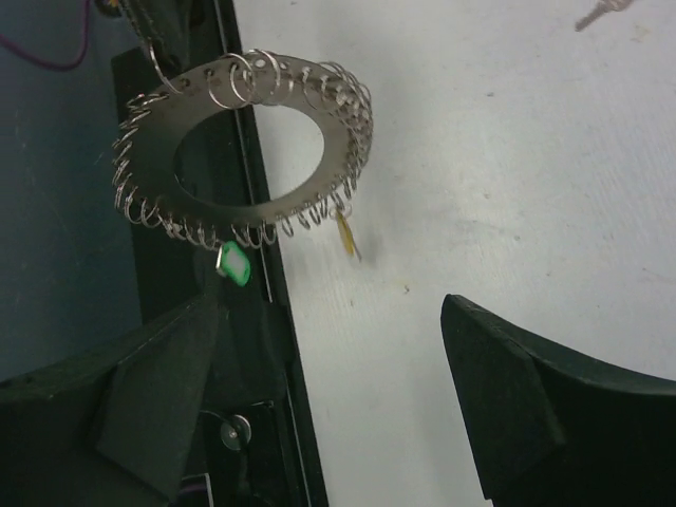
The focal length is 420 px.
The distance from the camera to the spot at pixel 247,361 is 38.5 cm.
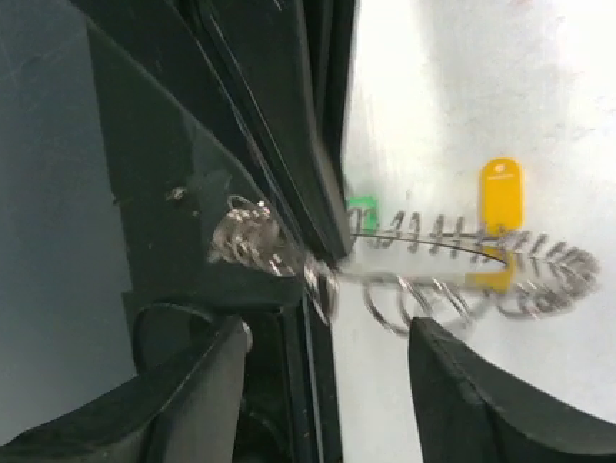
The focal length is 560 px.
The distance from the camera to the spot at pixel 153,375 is 10.2 cm.
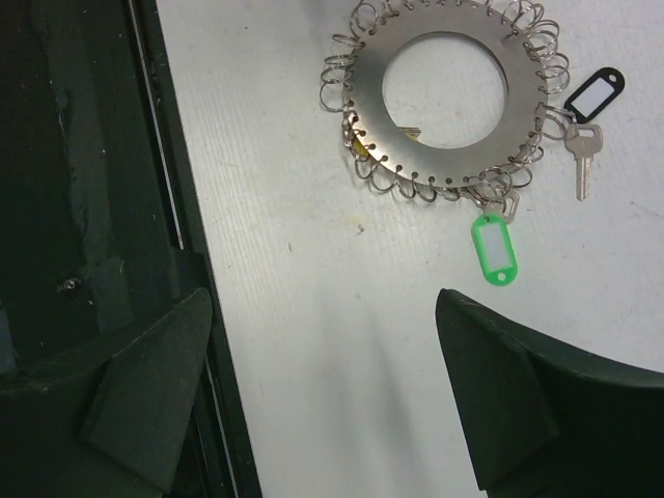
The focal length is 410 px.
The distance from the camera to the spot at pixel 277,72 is 29.4 cm.
